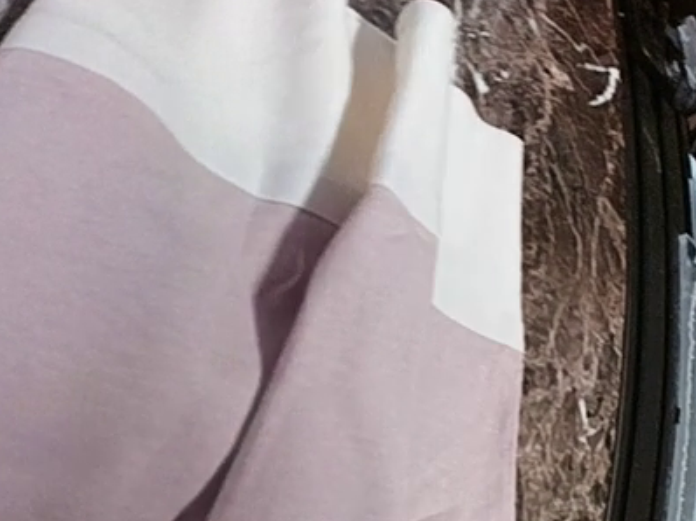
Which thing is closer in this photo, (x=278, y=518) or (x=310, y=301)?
(x=278, y=518)

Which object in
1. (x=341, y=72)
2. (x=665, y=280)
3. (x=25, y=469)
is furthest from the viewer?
(x=665, y=280)

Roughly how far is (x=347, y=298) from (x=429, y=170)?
4.1cm

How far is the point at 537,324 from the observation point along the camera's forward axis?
0.634ft

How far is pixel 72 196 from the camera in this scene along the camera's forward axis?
0.099m

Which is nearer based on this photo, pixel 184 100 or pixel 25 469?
pixel 25 469

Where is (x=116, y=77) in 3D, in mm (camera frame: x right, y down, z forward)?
(-45, -37, 110)

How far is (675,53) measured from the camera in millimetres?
338

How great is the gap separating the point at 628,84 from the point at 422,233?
0.736ft

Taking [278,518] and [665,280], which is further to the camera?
[665,280]

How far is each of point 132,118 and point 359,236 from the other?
0.055 metres

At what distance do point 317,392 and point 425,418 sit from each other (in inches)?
1.55

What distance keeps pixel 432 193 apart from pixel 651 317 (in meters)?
0.160

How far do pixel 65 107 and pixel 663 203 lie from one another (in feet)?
0.944

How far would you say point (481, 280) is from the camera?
6.90 inches

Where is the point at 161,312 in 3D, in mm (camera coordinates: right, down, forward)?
(-35, 9, 108)

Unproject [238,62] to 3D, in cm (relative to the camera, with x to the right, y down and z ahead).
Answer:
(-2.6, -4.9, 14.0)

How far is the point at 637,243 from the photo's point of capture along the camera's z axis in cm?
25.6

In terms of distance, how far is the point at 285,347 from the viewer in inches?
4.78

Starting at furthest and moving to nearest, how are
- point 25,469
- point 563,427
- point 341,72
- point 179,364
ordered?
point 563,427
point 341,72
point 179,364
point 25,469

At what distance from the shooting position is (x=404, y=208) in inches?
5.57

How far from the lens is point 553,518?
7.06 inches

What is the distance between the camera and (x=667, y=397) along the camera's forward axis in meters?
0.249
